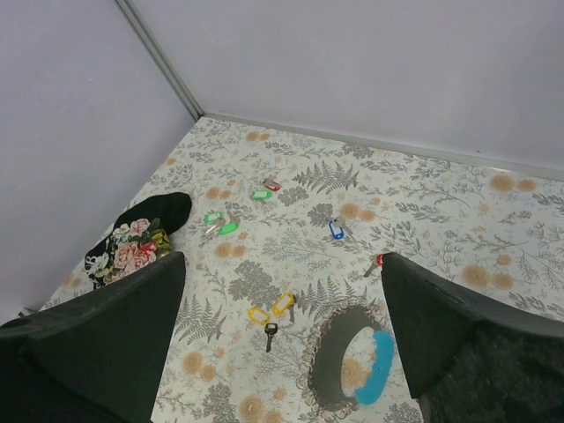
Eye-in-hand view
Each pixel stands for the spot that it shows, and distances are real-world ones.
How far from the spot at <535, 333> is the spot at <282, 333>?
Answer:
59.4 cm
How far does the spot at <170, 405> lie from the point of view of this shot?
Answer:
61.1 cm
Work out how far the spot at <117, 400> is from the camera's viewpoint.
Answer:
9.0 cm
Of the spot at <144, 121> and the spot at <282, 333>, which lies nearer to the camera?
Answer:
The spot at <282, 333>
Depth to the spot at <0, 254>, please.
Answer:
79.6 cm
